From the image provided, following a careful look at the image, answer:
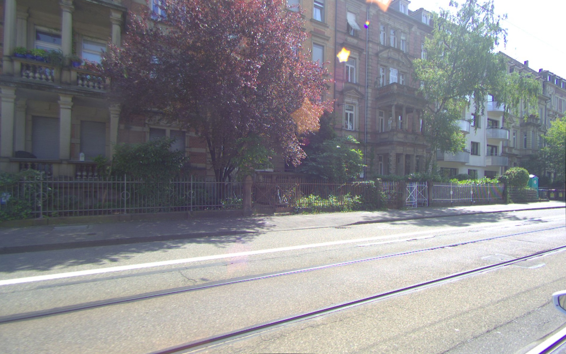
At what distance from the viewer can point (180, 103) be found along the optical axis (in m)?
10.00

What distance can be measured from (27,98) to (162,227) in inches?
394

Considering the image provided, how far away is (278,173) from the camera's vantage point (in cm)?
1741

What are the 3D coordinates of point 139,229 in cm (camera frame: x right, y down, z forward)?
(-384, 129, 767)

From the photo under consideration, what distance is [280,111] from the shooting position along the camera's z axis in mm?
10553

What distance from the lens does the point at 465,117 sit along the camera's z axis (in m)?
30.4

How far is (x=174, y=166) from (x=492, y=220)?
12587mm

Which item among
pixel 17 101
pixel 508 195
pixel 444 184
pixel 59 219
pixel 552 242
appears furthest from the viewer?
pixel 508 195

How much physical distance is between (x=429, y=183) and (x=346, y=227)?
10.8m

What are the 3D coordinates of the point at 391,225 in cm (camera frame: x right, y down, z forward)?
(368, 154, 1001)

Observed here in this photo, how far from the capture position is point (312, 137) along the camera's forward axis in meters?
19.1

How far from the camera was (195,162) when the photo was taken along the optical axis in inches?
645

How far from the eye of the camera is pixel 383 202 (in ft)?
50.5

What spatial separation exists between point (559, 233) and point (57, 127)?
1795 cm

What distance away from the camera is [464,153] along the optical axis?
93.6 feet

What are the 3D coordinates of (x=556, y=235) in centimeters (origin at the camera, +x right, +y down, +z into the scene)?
(789, 157, 845)

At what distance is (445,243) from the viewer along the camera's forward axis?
7.31m

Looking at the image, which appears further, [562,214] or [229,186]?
[562,214]

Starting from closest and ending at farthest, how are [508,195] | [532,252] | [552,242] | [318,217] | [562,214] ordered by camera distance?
1. [532,252]
2. [552,242]
3. [318,217]
4. [562,214]
5. [508,195]

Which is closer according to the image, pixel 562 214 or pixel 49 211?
pixel 49 211

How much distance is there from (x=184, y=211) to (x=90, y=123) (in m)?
7.70

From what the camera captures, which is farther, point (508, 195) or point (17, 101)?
point (508, 195)

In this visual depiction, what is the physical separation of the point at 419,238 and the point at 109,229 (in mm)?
8263
